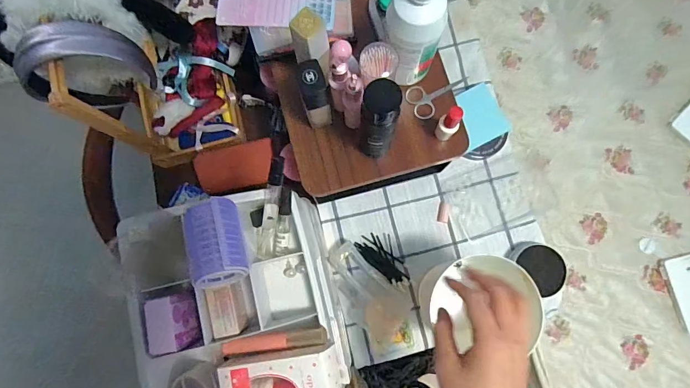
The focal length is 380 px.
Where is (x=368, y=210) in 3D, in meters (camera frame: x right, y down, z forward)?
(0.038, 0.027, 0.623)

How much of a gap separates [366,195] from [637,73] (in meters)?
0.90

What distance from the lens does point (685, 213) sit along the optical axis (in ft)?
3.11

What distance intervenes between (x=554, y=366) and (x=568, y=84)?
0.72 meters

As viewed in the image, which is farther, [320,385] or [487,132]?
[487,132]

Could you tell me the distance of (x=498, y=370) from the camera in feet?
1.02

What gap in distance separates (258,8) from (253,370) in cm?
42.5

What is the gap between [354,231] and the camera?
0.62 metres

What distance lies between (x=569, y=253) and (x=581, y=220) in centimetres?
9.1

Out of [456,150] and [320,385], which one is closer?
[320,385]

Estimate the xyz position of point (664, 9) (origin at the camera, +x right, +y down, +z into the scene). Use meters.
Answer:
(0.876, -0.507, 1.047)

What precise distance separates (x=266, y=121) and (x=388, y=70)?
31.6 centimetres

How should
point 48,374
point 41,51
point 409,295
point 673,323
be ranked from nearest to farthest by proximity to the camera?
point 41,51
point 409,295
point 673,323
point 48,374

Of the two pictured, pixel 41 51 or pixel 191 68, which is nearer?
pixel 41 51

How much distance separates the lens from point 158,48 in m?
0.65

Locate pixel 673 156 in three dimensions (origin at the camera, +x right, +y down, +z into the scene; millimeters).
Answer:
(834, -96, 969)

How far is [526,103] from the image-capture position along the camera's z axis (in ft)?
3.30

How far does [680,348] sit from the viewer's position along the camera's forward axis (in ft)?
2.93

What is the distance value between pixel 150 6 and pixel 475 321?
1.877 feet

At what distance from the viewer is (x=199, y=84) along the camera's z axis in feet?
1.99

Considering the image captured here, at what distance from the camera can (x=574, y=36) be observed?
1042mm

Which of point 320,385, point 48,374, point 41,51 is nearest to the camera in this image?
point 320,385

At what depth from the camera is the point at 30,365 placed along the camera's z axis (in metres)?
1.49
